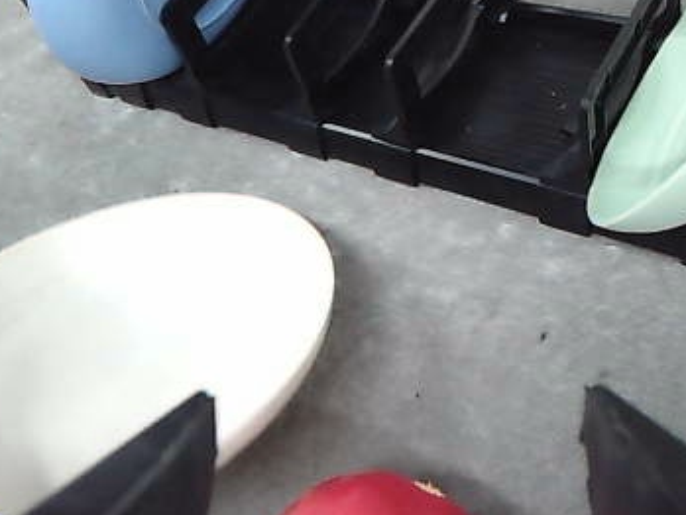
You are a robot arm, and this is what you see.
nearer the camera, the point at (398,114) or the point at (12,99)	the point at (398,114)
the point at (99,400) depth value	378mm
depth of the point at (327,10)	412mm
